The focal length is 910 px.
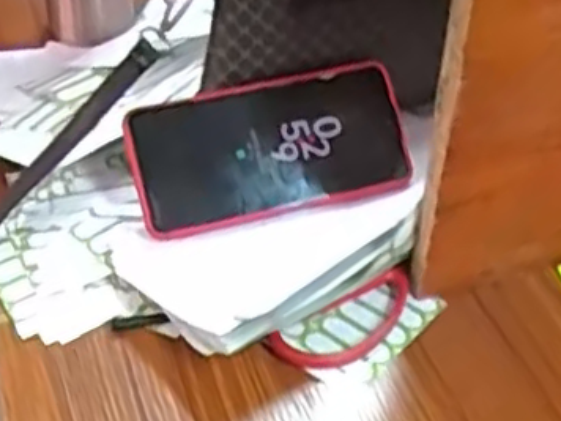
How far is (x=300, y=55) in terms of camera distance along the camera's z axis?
56.1cm

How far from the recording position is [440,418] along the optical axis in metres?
0.47

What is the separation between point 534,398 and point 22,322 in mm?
279

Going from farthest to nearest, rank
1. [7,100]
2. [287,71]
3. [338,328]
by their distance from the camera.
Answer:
[7,100]
[287,71]
[338,328]

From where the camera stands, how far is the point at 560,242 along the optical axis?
1.787 ft

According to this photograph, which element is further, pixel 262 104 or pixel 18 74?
pixel 18 74

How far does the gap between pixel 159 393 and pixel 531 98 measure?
24.2cm

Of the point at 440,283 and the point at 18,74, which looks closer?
the point at 440,283

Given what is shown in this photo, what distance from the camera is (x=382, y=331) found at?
1.645ft

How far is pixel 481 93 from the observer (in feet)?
1.47

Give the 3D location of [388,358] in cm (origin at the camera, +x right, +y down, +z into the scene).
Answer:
(5.9, 8.1, 49.4)

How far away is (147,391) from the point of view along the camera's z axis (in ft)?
1.54

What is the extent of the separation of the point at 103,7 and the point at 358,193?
0.29 meters

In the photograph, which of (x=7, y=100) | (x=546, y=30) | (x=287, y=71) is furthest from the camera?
(x=7, y=100)

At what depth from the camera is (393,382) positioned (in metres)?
0.48

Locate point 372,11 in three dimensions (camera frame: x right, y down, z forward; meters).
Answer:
(0.056, -0.121, 0.567)

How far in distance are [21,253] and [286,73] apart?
0.631 feet

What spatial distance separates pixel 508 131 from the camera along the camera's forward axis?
1.549ft

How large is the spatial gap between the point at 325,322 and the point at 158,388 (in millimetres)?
101

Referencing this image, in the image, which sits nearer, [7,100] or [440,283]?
[440,283]

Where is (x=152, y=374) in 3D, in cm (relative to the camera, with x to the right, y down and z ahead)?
(-6.8, 8.7, 48.0)

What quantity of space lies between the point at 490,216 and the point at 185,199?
17.5cm

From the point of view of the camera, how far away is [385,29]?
0.57m
